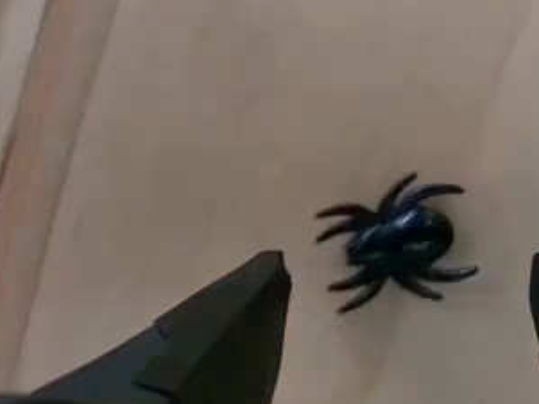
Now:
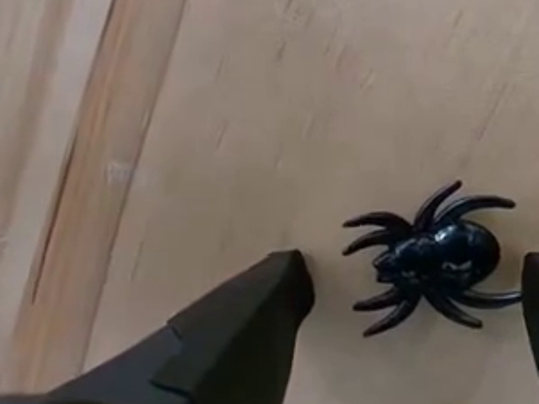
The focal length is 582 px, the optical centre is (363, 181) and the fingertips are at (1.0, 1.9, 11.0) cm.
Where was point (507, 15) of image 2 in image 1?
[412, 6]
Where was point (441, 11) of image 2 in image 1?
[350, 2]
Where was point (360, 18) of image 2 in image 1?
[282, 10]
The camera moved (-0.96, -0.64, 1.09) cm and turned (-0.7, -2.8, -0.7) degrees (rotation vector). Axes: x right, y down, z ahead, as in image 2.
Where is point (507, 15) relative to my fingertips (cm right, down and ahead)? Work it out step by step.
Match in image 1: (412, 6)
Lens distortion: small
Corrected for the turn = (412, 6) rotated by (0.7, 2.8, 0.7) degrees = (443, -2)
Disparity in x = 443 − 507 = -64 px
Pixels from centre = 443 − 363 = 80 px
Depth = (focal length × move right − pixels from centre × move ahead) / disparity = (582 × (-0.96) − 80 × 1.09) / (-64) = (-558.72 − 87.2) / (-64) = -645.92 / (-64) = 10.1 cm
Right of the camera = (x − centre x) × depth / focal length = (507 − 363) × 10.1 / 582 = 2.5 cm
Down from the camera = (y − centre y) × depth / focal length = (15 − 181) × 10.1 / 582 = -2.9 cm
Offset = (right, down, depth) − fingertips = (2.5, -2.9, 10.1) − (1.0, 1.9, 11.0) = (1.5, -4.8, -0.9) cm
Would the fingertips close on that exact spot? no
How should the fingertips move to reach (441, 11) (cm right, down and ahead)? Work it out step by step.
Match in image 1: (350, 2)
Lens distortion: small
Corrected for the turn = (350, 2) rotated by (0.7, 2.8, 0.7) degrees = (381, -6)
Disparity in x = 381 − 441 = -60 px
Pixels from centre = 381 − 363 = 18 px
Depth = (focal length × move right − pixels from centre × move ahead) / disparity = (582 × (-0.96) − 18 × 1.09) / (-60) = (-558.72 − 19.62) / (-60) = -578.34 / (-60) = 9.6 cm
Right of the camera = (x − centre x) × depth / focal length = (441 − 363) × 9.6 / 582 = 1.3 cm
Down from the camera = (y − centre y) × depth / focal length = (11 − 181) × 9.6 / 582 = -2.8 cm
Offset = (right, down, depth) − fingertips = (1.3, -2.8, 9.6) − (1.0, 1.9, 11.0) = (0.3, -4.7, -1.4) cm
Would the fingertips close on that exact spot? no
